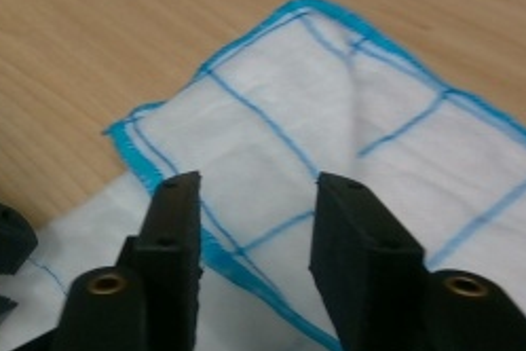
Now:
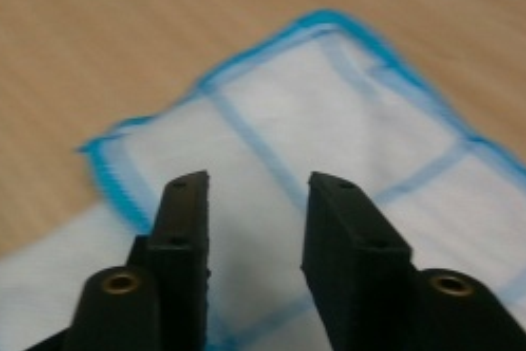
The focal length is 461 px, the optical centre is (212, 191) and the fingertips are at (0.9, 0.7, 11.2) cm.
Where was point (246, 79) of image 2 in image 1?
[239, 59]
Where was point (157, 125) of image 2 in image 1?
[168, 106]
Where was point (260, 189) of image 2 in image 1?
[259, 149]
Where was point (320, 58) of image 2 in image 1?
[303, 36]
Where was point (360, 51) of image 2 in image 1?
[338, 28]
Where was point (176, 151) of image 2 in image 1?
[185, 124]
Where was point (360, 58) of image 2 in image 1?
[339, 34]
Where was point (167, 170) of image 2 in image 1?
[179, 140]
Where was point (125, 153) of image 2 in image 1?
[143, 130]
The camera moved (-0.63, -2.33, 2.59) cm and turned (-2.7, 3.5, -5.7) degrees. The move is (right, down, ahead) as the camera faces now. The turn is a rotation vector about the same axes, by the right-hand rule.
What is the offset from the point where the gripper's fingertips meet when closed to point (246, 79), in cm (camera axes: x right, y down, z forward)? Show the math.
In image 1: (239, 59)
Lens distortion: small
With the camera's turn undone = (239, 59) rotated by (2.7, -3.5, 5.7) degrees = (225, 38)
Parallax in y = 38 - 79 = -41 px
Pixels from centre = 38 - 191 = -153 px
Depth = (focal length * move down - pixels from centre * move ahead) / parallax = (461 * (-2.33) - (-153) * 2.59) / (-41) = (-1074.13 - (-396.27)) / (-41) = -677.86 / (-41) = 16.5 cm
Right of the camera = (x - centre x) * depth / focal length = (246 - 212) * 16.5 / 461 = 1.2 cm
Down from the camera = (y - centre y) * depth / focal length = (79 - 191) * 16.5 / 461 = -4.0 cm
Offset = (right, down, depth) - fingertips = (1.2, -4.0, 16.5) - (0.9, 0.7, 11.2) = (0.3, -4.7, 5.3) cm
Would closing now pinch that exact spot? no
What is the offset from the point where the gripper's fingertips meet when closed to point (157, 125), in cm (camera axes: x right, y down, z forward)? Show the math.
In image 1: (168, 106)
Lens distortion: small
With the camera's turn undone = (168, 106) rotated by (2.7, -3.5, 5.7) degrees = (149, 77)
Parallax in y = 77 - 125 = -48 px
Pixels from centre = 77 - 191 = -114 px
Depth = (focal length * move down - pixels from centre * move ahead) / parallax = (461 * (-2.33) - (-114) * 2.59) / (-48) = (-1074.13 - (-295.26)) / (-48) = -778.87 / (-48) = 16.2 cm
Right of the camera = (x - centre x) * depth / focal length = (157 - 212) * 16.2 / 461 = -1.9 cm
Down from the camera = (y - centre y) * depth / focal length = (125 - 191) * 16.2 / 461 = -2.3 cm
Offset = (right, down, depth) - fingertips = (-1.9, -2.3, 16.2) - (0.9, 0.7, 11.2) = (-2.8, -3.0, 5.0) cm
Would closing now pinch that exact spot? no
